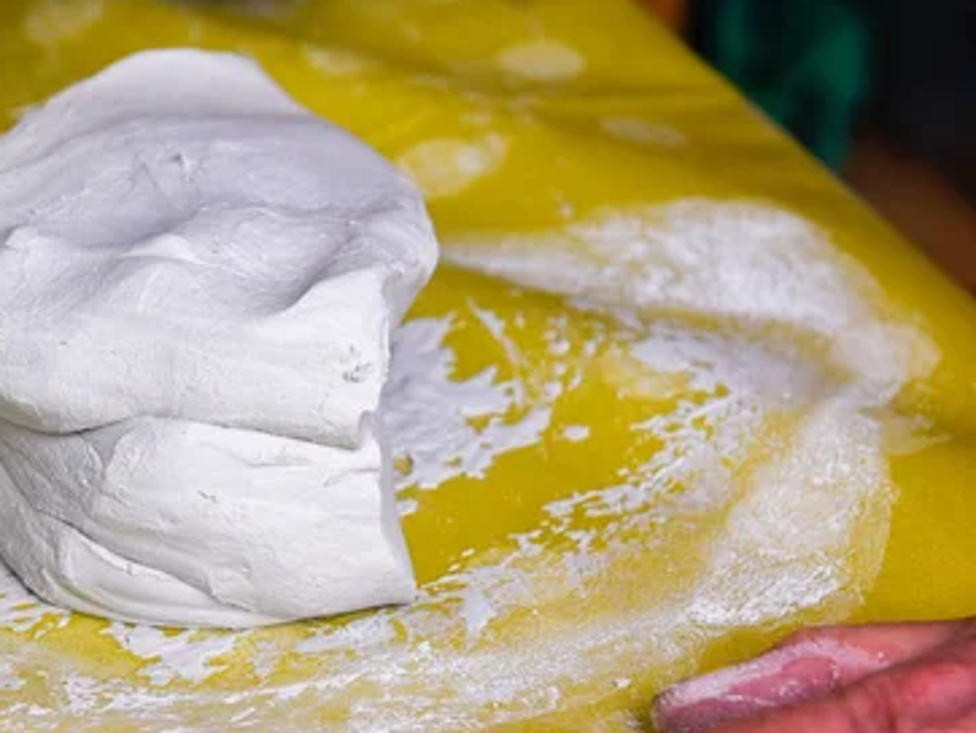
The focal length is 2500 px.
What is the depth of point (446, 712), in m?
0.546
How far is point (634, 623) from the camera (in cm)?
57.2
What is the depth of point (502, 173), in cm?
74.7
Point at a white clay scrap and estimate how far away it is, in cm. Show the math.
Position in the image: (179, 348)
Opposite edges: (130, 57), (227, 623)
Span in pixels = √((227 − 130)² + (623 − 57)²) = 574 px
Real span ≈ 13.0 cm
Depth = focal length × real span / span in pixels = 2500 × 13.0 / 574 = 56.6 cm
